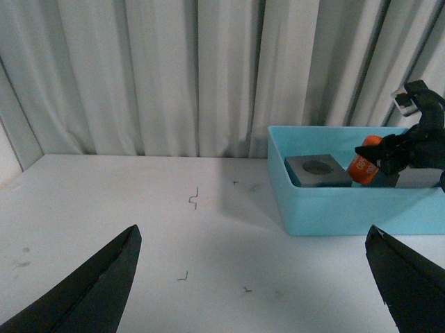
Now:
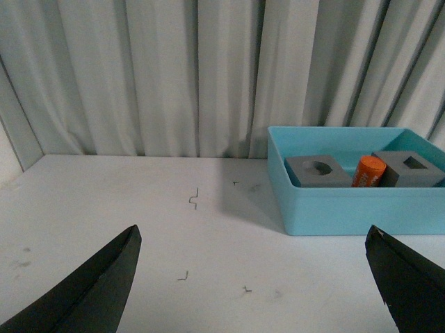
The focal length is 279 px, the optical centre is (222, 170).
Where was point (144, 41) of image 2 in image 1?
[144, 40]
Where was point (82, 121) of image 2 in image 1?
[82, 120]
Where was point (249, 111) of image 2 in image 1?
[249, 110]
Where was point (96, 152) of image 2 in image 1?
[96, 152]
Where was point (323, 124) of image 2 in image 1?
[323, 124]
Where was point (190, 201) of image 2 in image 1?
[190, 201]
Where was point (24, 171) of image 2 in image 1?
[24, 170]
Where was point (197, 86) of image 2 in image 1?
[197, 85]
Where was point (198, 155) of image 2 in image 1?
[198, 155]
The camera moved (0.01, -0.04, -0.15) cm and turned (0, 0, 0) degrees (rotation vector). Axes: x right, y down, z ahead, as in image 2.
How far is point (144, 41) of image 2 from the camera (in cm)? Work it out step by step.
In image 1: (144, 40)
Lens distortion: small
Corrected for the turn = (144, 40) rotated by (0, 0, 0) degrees = (144, 40)
Shift in y = 40 - 41 = -1 px, too small to triangulate
Depth ≈ 53.0 cm
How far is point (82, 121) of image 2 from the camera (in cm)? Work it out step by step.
In image 1: (82, 120)
Lens distortion: small
Corrected for the turn = (82, 120) rotated by (0, 0, 0) degrees = (82, 120)
Shift in y = 120 - 121 = -1 px, too small to triangulate
Depth ≈ 63.5 cm
